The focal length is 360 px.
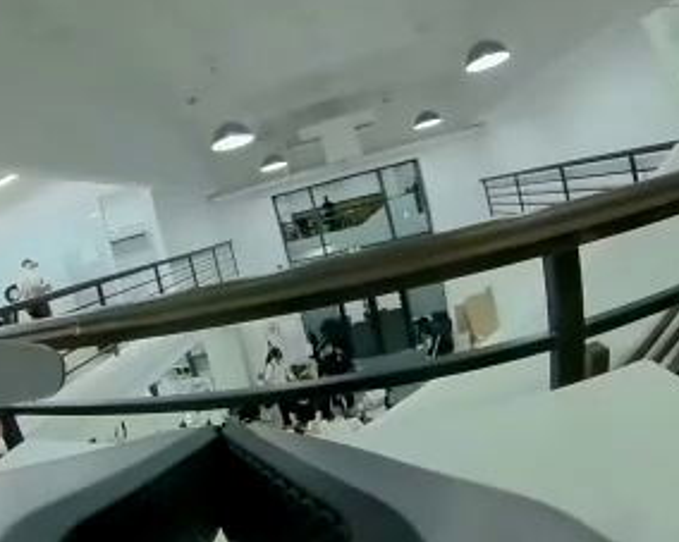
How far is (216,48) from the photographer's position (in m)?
3.783

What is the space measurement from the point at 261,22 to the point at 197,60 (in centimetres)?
93.0

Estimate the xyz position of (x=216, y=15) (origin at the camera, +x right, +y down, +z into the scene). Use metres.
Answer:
(-1.182, -2.804, 3.239)

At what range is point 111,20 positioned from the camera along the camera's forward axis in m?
2.521

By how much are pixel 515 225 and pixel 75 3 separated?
11.994 ft

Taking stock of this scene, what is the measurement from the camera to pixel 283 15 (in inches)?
146.44

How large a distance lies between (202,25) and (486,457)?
437.8cm

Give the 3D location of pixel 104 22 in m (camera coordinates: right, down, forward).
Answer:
(-2.096, -2.426, 2.496)

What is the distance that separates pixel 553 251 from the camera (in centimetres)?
65.4

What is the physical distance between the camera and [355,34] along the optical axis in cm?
459.2

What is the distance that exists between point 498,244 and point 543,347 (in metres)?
0.235

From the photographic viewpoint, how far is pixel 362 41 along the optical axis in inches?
188.63

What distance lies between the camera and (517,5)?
4.551m

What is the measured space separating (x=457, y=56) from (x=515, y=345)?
21.380 ft

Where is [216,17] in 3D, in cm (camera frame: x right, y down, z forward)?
(-119.3, -279.8, 327.2)

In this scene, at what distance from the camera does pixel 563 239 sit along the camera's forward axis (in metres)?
0.645

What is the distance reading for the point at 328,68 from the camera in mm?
5263
